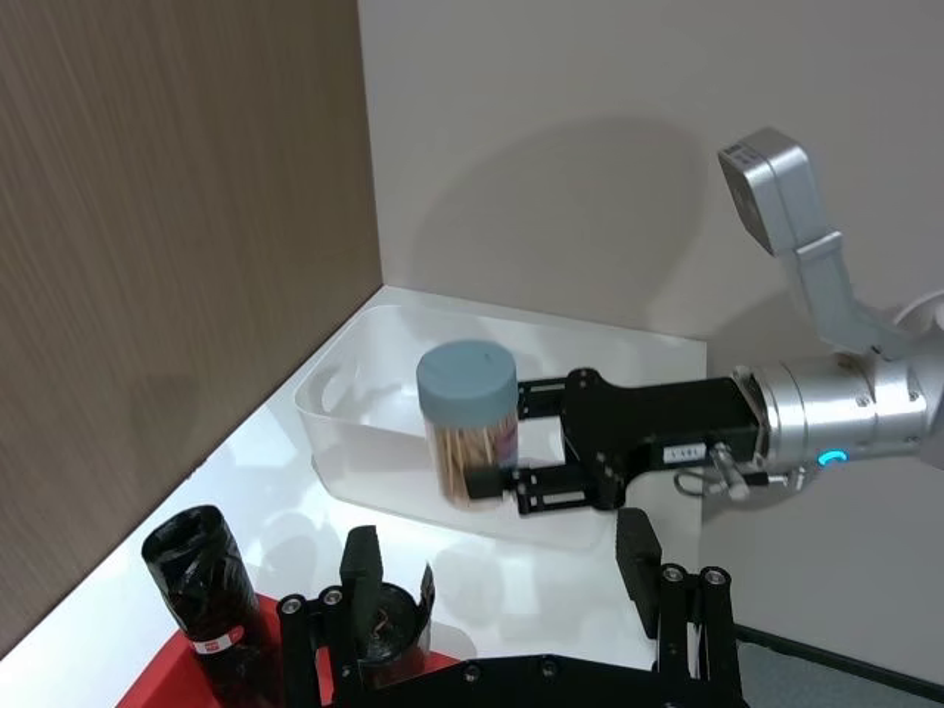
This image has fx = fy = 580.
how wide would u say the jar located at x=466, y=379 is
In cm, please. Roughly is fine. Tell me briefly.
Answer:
To grasp the jar located at x=466, y=379, the gripper must open about 5 cm.
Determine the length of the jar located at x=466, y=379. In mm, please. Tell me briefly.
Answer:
Tip to tip, the jar located at x=466, y=379 measures about 87 mm.
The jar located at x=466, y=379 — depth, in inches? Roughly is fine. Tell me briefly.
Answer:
The jar located at x=466, y=379 lies at roughly 11 in from the camera.
